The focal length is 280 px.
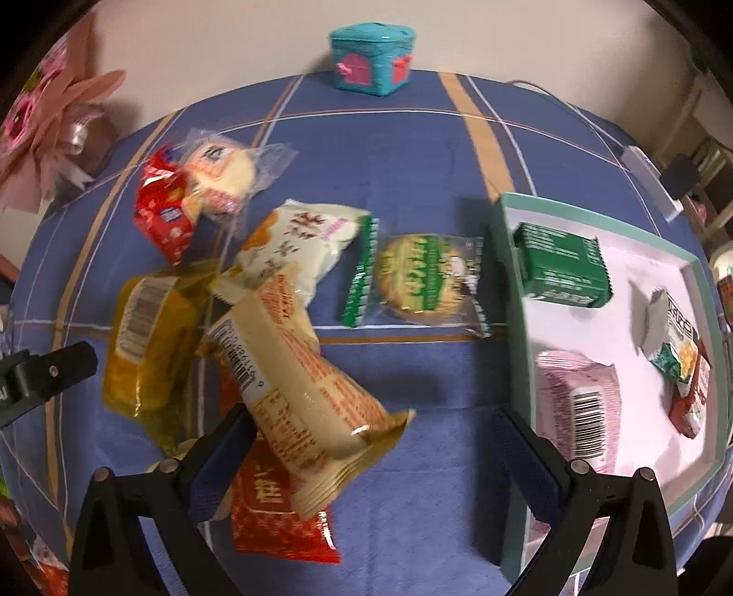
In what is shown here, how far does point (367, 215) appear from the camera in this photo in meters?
0.162

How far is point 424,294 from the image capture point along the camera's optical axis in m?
0.140

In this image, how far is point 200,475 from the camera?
0.059 metres

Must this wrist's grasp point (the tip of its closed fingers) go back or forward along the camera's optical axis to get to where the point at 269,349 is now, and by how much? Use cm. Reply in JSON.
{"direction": "back", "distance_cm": 3.0}

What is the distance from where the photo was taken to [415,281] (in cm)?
14.2

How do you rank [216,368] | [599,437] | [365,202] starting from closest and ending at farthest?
[599,437], [216,368], [365,202]

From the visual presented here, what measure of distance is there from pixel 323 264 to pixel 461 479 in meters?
0.139

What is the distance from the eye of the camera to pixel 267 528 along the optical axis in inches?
4.37

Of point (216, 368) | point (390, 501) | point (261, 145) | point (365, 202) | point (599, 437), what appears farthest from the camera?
point (261, 145)

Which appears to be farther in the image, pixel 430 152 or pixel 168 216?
pixel 430 152

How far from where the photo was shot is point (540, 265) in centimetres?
13.4

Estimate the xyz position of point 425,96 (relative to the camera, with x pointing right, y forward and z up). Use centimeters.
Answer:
(6.3, 24.3, 25.9)

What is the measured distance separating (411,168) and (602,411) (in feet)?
0.671

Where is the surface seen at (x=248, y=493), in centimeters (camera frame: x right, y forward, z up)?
(-6.3, 11.7, -8.8)

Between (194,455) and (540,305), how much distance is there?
0.189 metres

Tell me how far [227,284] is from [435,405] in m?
0.137

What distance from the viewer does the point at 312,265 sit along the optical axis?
150mm

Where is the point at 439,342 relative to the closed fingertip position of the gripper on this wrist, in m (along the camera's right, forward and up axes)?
(0.036, 0.021, 0.026)

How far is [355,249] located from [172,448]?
172 millimetres

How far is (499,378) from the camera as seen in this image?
14.3cm

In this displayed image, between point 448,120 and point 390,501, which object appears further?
point 448,120

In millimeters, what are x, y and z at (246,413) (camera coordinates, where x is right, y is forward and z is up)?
(-46, 94, -34)

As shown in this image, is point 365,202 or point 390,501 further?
point 365,202

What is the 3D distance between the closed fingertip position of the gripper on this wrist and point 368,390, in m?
0.014

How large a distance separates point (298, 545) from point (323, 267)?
0.154 metres

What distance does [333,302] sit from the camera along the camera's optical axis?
15.9 cm

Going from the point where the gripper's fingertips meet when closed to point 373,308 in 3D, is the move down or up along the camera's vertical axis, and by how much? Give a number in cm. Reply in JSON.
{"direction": "up", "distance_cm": 4.4}
